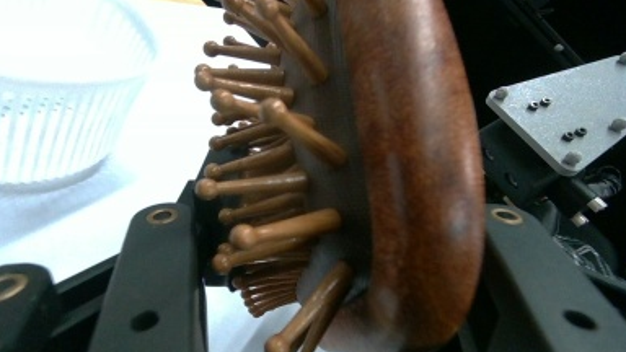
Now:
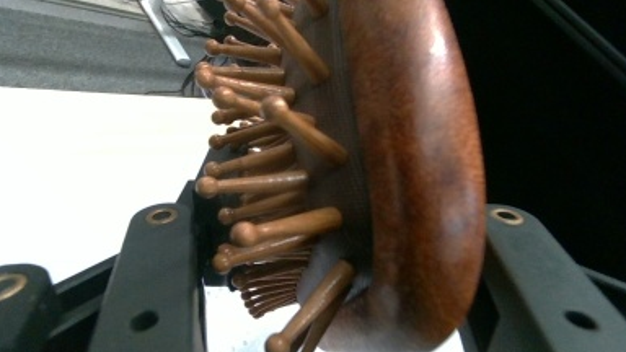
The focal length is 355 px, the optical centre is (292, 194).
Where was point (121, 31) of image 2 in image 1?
out of view
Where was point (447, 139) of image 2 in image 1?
moved
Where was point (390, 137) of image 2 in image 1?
on the gripper
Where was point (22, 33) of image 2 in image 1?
out of view
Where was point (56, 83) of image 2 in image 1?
out of view
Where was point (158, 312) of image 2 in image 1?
on the gripper
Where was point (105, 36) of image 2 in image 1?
out of view
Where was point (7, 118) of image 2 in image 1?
out of view
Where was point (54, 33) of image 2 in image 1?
out of view
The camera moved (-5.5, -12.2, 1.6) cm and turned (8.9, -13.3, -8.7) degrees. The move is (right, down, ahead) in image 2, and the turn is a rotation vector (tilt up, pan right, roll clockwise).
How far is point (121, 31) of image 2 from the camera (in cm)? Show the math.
Same point in image 1: out of view, so can't triangulate
Depth by eye ≈ 149.1 cm
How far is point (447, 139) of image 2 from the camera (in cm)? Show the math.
Same point in image 1: it moved, so can't triangulate
Depth by eye ≈ 5.6 cm
